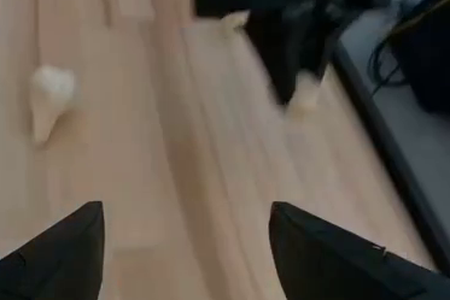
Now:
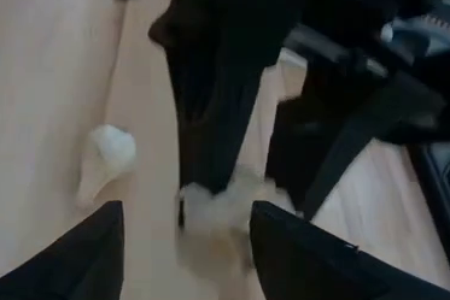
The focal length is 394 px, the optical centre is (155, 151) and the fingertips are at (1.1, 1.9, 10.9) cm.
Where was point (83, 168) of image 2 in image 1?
[33, 109]
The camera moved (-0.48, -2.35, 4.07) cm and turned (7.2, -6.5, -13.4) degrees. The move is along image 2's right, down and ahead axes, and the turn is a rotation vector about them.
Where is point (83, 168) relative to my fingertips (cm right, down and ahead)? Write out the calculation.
Same point in image 1: (33, 109)
Lens distortion: small
With the camera's turn undone = (33, 109) rotated by (-7.2, 6.5, 13.4) degrees = (88, 138)
Shift in y = 138 - 168 = -30 px
Pixels from centre = 138 - 151 = -13 px
Depth = (focal length · move down - pixels from centre · move ahead) / shift = (394 · (-2.35) - (-13) · 4.07) / (-30) = (-925.9 - (-52.91)) / (-30) = -872.99 / (-30) = 29.1 cm
Right of the camera = (x - centre x) · depth / focal length = (83 - 155) · 29.1 / 394 = -5.3 cm
Down from the camera = (y - centre y) · depth / focal length = (168 - 151) · 29.1 / 394 = 1.3 cm
From the fingertips = (right, down, depth) - fingertips = (-5.3, 1.3, 29.1) - (1.1, 1.9, 10.9) = (-6.4, -0.6, 18.2) cm
Would the fingertips close on that exact spot? no
